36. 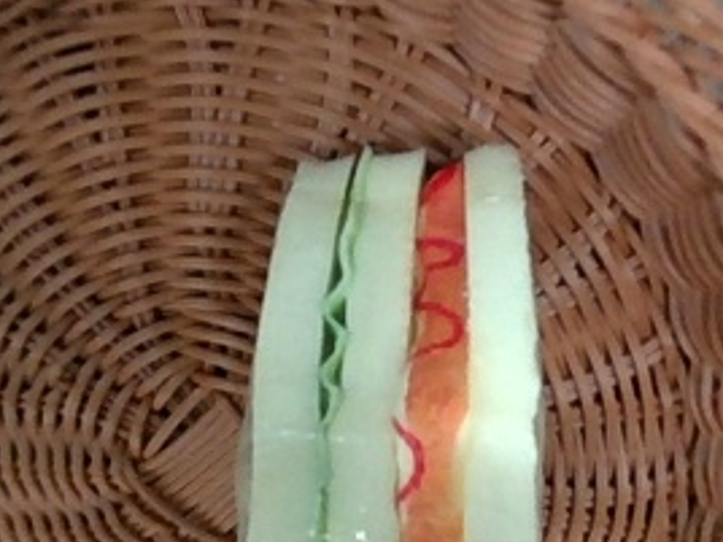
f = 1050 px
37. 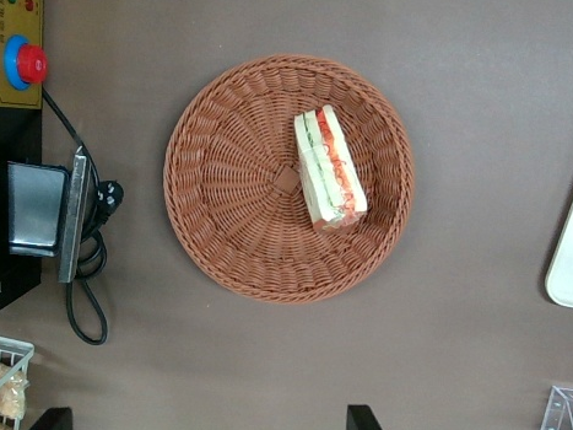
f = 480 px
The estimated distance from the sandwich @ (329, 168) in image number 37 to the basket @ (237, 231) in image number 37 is 6.2 inches.
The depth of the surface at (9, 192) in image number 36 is 9.4 inches.
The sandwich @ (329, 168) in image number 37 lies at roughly 20.2 inches from the camera.
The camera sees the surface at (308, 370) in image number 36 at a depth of 7.3 inches.
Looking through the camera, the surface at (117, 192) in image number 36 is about 9.2 inches away.
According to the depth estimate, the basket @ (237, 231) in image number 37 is 23.8 inches from the camera.
